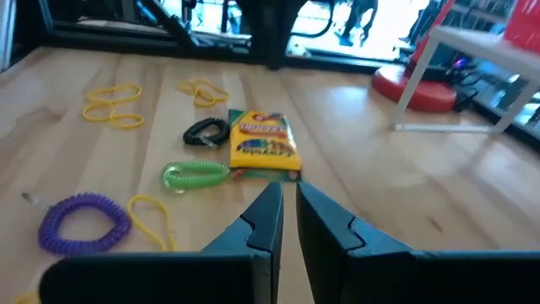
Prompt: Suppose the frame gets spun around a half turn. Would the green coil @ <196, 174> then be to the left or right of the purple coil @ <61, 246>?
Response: left

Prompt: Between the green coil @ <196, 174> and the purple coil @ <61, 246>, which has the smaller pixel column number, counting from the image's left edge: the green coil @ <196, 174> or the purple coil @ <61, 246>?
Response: the purple coil

